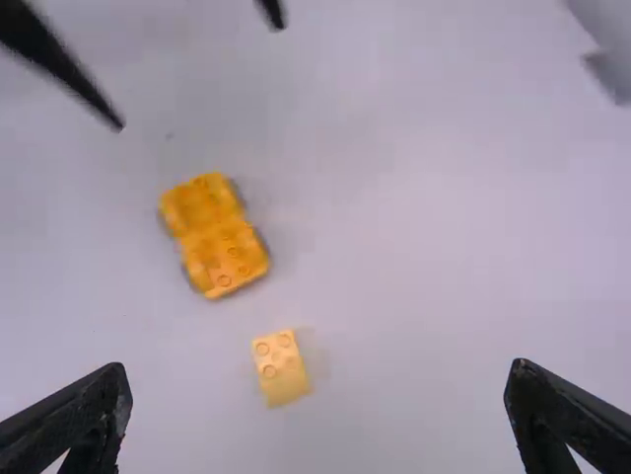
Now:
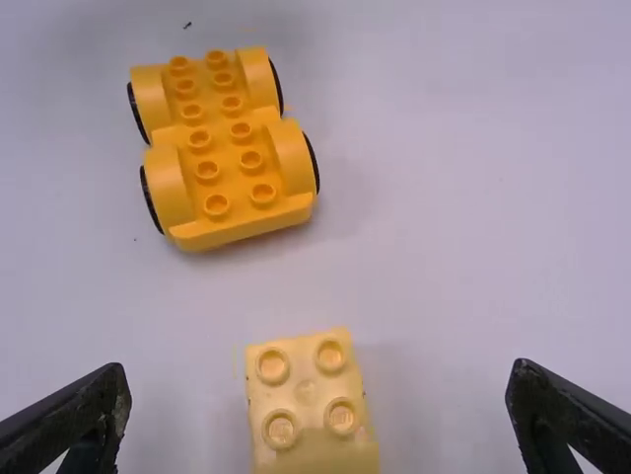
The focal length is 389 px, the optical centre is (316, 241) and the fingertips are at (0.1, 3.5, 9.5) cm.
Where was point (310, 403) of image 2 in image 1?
[278, 360]
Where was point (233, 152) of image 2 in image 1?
[223, 246]
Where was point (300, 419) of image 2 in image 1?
[275, 366]
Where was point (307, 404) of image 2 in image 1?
[277, 360]
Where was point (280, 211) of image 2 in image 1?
[253, 275]
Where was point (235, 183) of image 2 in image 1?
[228, 266]
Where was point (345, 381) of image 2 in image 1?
[291, 349]
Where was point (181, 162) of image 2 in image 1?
[200, 258]
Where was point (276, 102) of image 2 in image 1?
[237, 209]
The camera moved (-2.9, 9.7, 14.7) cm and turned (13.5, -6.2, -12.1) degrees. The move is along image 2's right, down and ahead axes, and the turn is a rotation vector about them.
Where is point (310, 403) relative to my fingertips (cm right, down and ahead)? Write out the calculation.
Same point in image 1: (278, 360)
Lens distortion: small
With the camera's turn undone = (278, 360) rotated by (-13.5, 6.2, 12.1) degrees = (282, 460)
Disparity in y = 460 − 403 = 57 px
Pixels from centre = 460 − 241 = 219 px
Depth = (focal length × move down − pixels from centre × move ahead) / disparity = (389 × 9.7 − 219 × 14.7) / 57 = (3773.3 − 3219.3) / 57 = 554 / 57 = 9.7 cm
Right of the camera = (x − centre x) × depth / focal length = (310 − 316) × 9.7 / 389 = -0.1 cm
Down from the camera = (y − centre y) × depth / focal length = (403 − 241) × 9.7 / 389 = 4.0 cm
From the fingertips = (right, down, depth) − fingertips = (-0.1, 4.0, 9.7) − (0.1, 3.5, 9.5) = (-0.2, 0.5, 0.2) cm
Would closing now pinch that exact spot? yes
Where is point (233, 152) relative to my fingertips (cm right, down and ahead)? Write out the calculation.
Same point in image 1: (223, 246)
Lens distortion: small
With the camera's turn undone = (223, 246) rotated by (-13.5, 6.2, 12.1) degrees = (256, 322)
Disparity in y = 322 − 152 = 170 px
Pixels from centre = 322 − 241 = 81 px
Depth = (focal length × move down − pixels from centre × move ahead) / disparity = (389 × 9.7 − 81 × 14.7) / 170 = (3773.3 − 1190.7) / 170 = 2582.6 / 170 = 15.2 cm
Right of the camera = (x − centre x) × depth / focal length = (233 − 316) × 15.2 / 389 = -3.2 cm
Down from the camera = (y − centre y) × depth / focal length = (152 − 241) × 15.2 / 389 = -3.5 cm
From the fingertips = (right, down, depth) − fingertips = (-3.2, -3.5, 15.2) − (0.1, 3.5, 9.5) = (-3.3, -7.0, 5.7) cm
Would closing now pinch that exact spot? no
